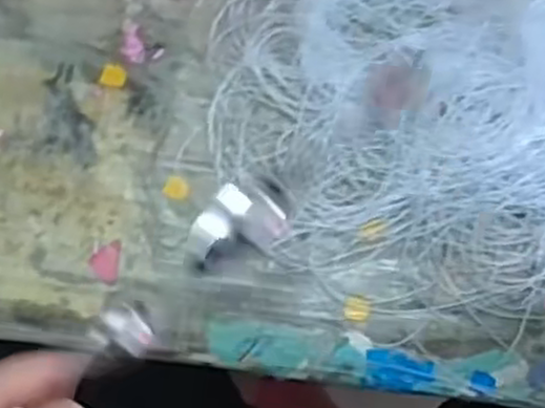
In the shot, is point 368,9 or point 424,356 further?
point 368,9

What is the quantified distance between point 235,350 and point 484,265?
12.1 centimetres

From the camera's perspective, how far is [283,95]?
38.3 centimetres

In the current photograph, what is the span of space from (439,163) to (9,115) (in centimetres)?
20.2

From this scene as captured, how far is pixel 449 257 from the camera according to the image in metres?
0.368

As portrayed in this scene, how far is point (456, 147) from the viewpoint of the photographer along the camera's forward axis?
373 mm

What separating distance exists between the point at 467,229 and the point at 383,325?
6.0 centimetres

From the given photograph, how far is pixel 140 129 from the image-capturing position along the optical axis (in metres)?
0.376

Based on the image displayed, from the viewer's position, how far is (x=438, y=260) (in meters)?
0.367

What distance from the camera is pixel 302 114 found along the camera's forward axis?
0.379 meters

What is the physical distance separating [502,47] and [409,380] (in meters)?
0.161

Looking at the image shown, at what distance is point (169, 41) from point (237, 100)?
4.4cm

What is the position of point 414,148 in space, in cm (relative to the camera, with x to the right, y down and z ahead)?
(6.6, -2.6, 37.3)

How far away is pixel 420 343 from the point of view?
14.04 inches

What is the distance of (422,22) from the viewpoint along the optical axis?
15.33 inches

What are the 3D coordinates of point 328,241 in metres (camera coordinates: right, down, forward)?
(0.026, 0.018, 0.366)

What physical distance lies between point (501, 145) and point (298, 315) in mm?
123

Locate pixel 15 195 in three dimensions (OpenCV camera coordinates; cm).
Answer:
(-11.8, -0.4, 36.5)

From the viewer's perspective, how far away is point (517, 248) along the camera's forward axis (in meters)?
0.370
